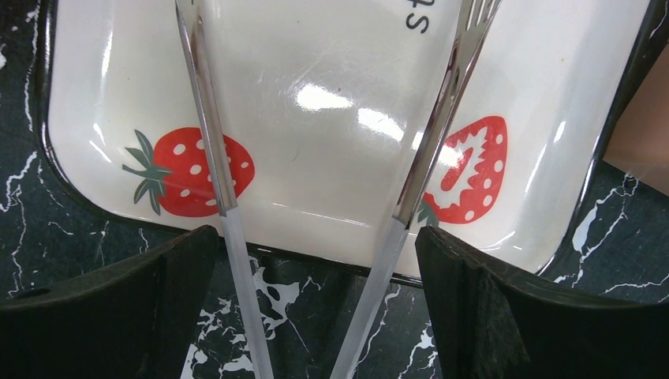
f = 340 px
**Quick one: fingertip distance to the strawberry-print tray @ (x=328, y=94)?
Options: 0.8 inches | 2.7 inches | 1.5 inches**
2.7 inches

